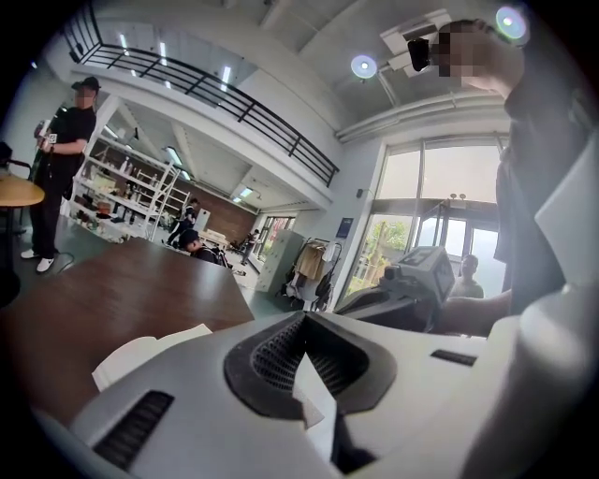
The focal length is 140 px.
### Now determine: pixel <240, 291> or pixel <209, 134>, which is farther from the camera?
pixel <209, 134>

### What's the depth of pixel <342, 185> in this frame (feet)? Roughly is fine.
11 ft

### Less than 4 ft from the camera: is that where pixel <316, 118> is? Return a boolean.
false

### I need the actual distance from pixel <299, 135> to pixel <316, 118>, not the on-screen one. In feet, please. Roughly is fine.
3 ft

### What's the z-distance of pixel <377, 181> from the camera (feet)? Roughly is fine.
9 ft

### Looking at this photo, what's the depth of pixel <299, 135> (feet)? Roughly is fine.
9 ft

